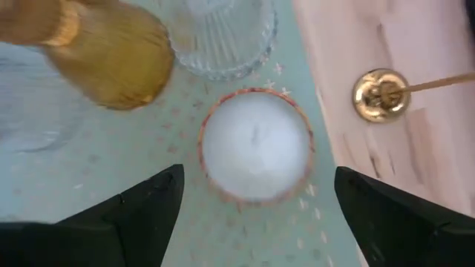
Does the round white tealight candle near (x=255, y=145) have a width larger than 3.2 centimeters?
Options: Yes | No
Yes
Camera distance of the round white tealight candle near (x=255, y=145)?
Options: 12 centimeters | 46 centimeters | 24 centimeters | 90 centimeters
12 centimeters
